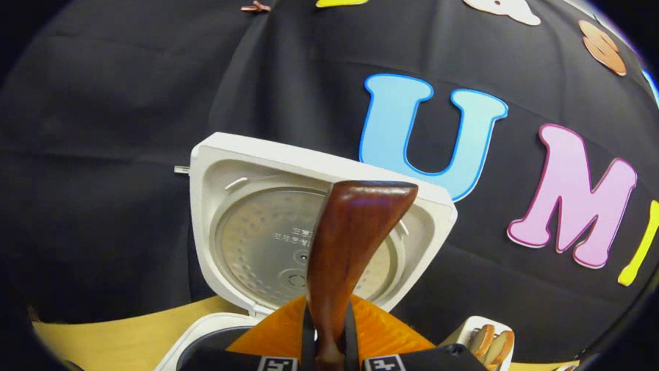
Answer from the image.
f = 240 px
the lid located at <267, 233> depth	20.7 cm
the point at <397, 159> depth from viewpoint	52.1 cm
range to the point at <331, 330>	8.9 cm
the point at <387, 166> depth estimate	53.0 cm
